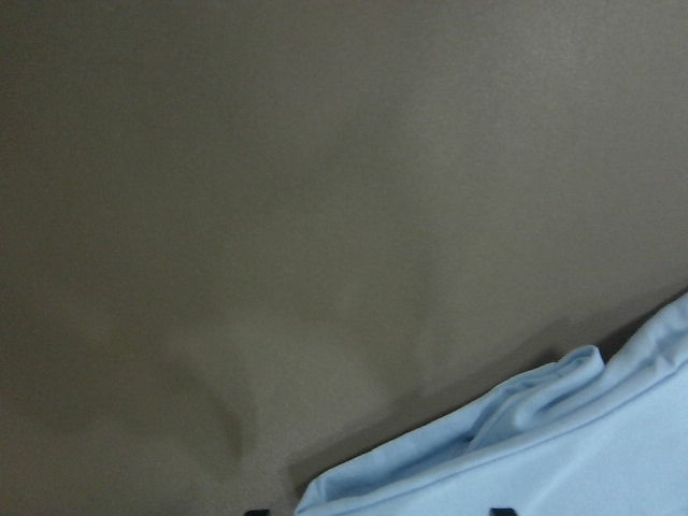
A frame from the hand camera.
For the surface at (651, 397) and the surface at (226, 153), whose distance to the camera is larger? Tell me briefly.
The surface at (651, 397) is further.
how far apart the surface at (527, 254) and the surface at (25, 223)
Use cm. Tell me briefly.
Close to 16.5 cm.
Which is closest to the camera between the surface at (25, 223) and the surface at (406, 311)? Tell me briefly.
The surface at (25, 223), it seems.
